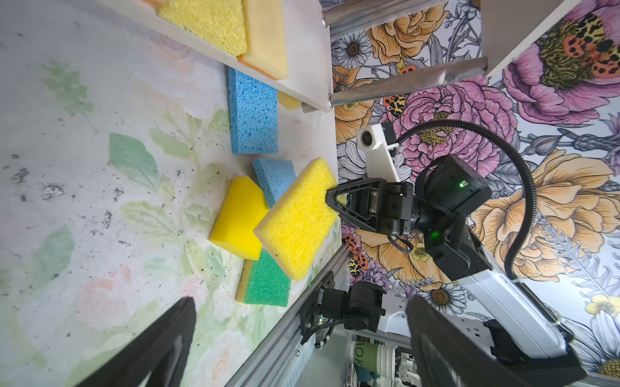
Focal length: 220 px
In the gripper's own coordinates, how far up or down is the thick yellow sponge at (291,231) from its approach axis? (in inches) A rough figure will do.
2 inches down.
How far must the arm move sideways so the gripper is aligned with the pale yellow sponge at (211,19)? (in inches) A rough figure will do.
3 inches to the left.
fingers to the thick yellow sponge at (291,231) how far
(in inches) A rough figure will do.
5 inches.
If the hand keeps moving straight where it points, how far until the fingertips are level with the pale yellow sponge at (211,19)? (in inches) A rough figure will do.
6 inches.
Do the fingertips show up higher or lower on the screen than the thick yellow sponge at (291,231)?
Lower.
